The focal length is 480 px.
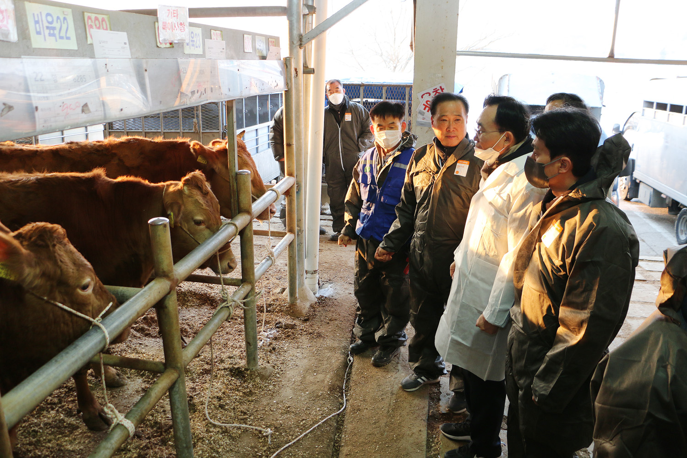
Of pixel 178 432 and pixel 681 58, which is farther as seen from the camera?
pixel 681 58

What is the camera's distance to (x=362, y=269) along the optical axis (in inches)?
149

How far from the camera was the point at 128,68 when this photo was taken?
1863 millimetres

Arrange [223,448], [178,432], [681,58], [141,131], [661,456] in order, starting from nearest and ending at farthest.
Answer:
[661,456] → [178,432] → [223,448] → [681,58] → [141,131]

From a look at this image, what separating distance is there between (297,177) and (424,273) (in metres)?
1.72

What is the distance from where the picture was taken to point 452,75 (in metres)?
3.87

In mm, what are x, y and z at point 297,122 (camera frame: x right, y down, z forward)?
(-404, -926, 4172)

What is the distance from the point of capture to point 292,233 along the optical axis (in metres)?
4.26

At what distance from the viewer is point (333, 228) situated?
20.9 feet

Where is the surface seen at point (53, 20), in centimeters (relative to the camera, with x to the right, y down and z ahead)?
(-94, -67, 155)

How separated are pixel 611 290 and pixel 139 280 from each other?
2492 mm

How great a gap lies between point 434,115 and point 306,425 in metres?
2.10

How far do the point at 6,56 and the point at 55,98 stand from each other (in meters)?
0.17

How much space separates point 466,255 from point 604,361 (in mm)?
1065

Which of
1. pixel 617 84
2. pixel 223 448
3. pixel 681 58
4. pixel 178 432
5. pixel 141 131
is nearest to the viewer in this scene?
pixel 178 432

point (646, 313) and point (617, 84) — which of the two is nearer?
point (646, 313)

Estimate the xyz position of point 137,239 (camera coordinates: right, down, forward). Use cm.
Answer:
(-119, 6, 277)

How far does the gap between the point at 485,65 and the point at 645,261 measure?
20151 millimetres

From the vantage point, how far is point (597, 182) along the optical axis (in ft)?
6.01

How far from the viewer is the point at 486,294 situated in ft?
8.24

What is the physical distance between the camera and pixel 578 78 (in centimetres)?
1087

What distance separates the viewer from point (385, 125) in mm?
3625

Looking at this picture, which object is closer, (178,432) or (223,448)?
(178,432)
